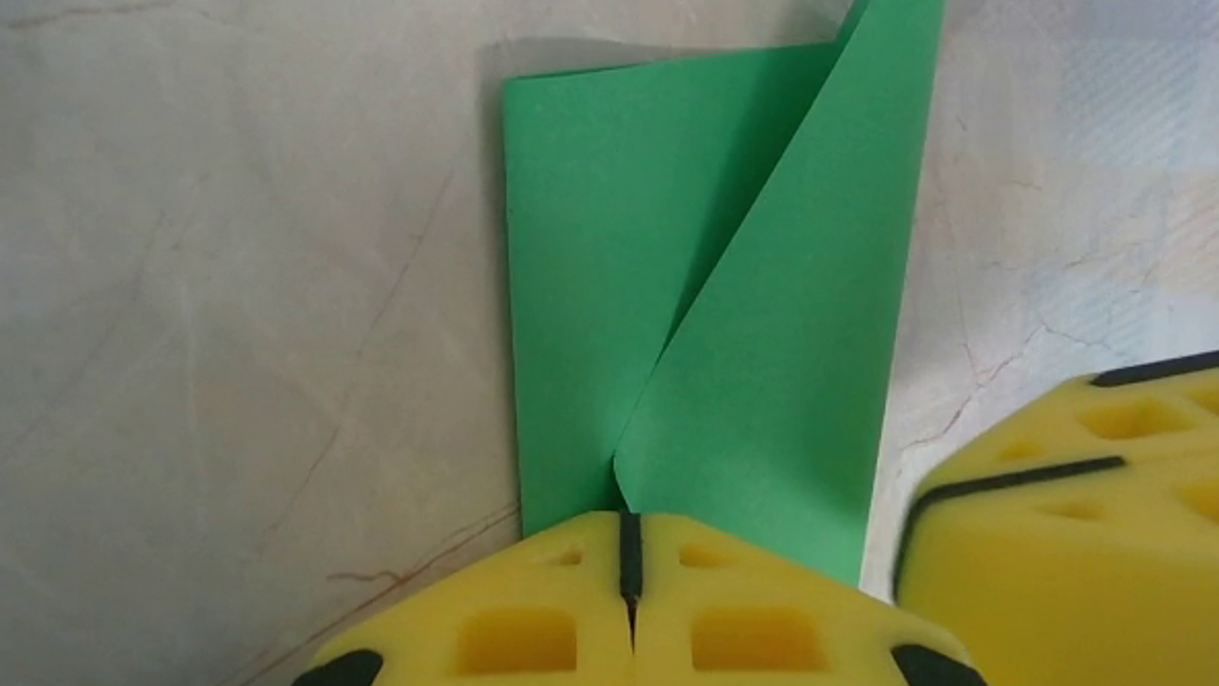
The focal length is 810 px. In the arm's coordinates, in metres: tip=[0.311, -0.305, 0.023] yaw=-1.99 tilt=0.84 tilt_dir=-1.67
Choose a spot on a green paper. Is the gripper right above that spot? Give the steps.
Green paper: pixel (709, 211)
Going straight down, the gripper lands at: (607, 546)
Offset right in the picture ≈ 0.012 m
Offset up in the picture ≈ 0.038 m
Picture right, in the arm's axes = (cos(yaw), sin(yaw)) = (cos(-1.99), sin(-1.99)) = (-0.407, -0.913)
Picture up, in the arm's axes = (-sin(yaw), cos(yaw)) = (0.913, -0.407)
Move = offset right · picture right + offset up · picture up = 0.012 · (-0.407, -0.913) + 0.038 · (0.913, -0.407) = (0.030, -0.026) m
Target = tip + move = (0.311, -0.305) + (0.030, -0.026) = (0.341, -0.331) m
Length of the move = √(0.030² + (-0.026)²) = 0.040 m
Lined up (within 0.02 m)? 0.040 ≥ 0.02, so no
